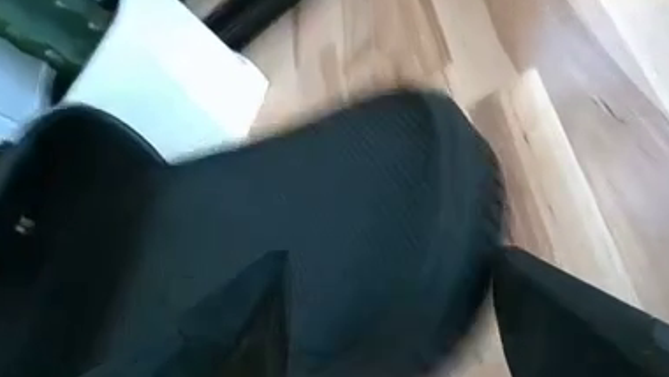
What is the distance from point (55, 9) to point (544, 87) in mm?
333

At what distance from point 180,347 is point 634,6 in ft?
0.989

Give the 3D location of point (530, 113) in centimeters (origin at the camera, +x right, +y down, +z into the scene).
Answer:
(10.6, -4.0, 30.3)

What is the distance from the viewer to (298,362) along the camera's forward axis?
0.378ft

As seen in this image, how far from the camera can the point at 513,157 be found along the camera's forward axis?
0.299 meters

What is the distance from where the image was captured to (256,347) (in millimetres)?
79

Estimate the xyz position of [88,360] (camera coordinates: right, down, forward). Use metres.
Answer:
(-0.069, 0.048, 0.161)

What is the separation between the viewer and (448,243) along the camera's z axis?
0.347ft

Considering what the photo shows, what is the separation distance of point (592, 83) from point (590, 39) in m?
0.028

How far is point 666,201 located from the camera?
0.780 feet

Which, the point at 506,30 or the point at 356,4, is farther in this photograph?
the point at 356,4

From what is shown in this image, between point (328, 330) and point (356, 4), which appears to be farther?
point (356, 4)

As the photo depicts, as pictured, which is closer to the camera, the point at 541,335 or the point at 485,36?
the point at 541,335

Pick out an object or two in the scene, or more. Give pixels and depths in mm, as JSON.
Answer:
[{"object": "white box", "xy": [168, 76], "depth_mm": 427}]

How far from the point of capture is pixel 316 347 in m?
0.118

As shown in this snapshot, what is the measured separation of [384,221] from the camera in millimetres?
120

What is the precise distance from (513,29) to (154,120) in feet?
0.893

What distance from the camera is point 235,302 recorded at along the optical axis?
81 mm
